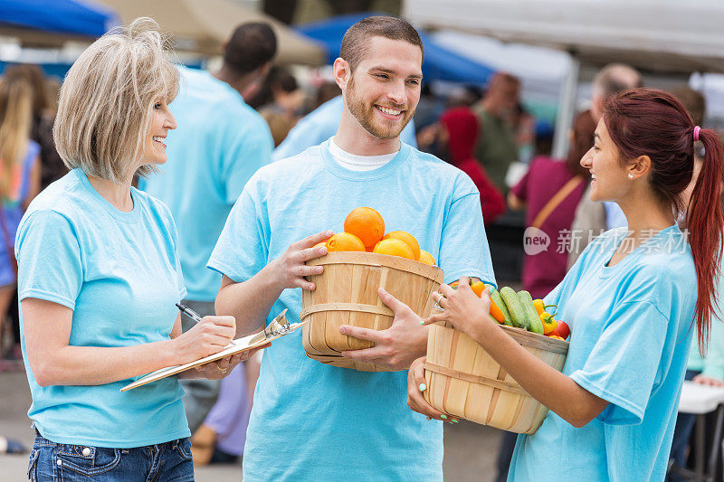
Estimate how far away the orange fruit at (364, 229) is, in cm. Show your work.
Edge pixels: (349, 213), (381, 239)
True span ~ 11.5 cm
Span in pixels = sqrt((381 - 349)**2 + (239 - 213)**2) = 41 px
Focal length ~ 1830 px
Depth = focal length * true span / span in pixels = 1830 * 11.5 / 41 = 513.3 cm
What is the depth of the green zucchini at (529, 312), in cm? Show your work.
Edge pixels: (523, 290), (538, 333)
True span ~ 11.8 cm
Span in pixels = sqrt((538 - 523)**2 + (333 - 290)**2) = 46 px
Depth = focal length * true span / span in pixels = 1830 * 11.8 / 46 = 469.4 cm
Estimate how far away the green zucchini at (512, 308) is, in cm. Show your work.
Edge pixels: (506, 286), (523, 329)
True span ~ 11.6 cm
Span in pixels = sqrt((523 - 506)**2 + (329 - 286)**2) = 46 px
Depth = focal length * true span / span in pixels = 1830 * 11.6 / 46 = 461.5 cm
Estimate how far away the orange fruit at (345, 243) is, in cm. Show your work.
Edge pixels: (325, 245), (364, 245)
True span ~ 10.3 cm
Span in pixels = 364 - 325 = 39 px
Depth = focal length * true span / span in pixels = 1830 * 10.3 / 39 = 483.3 cm
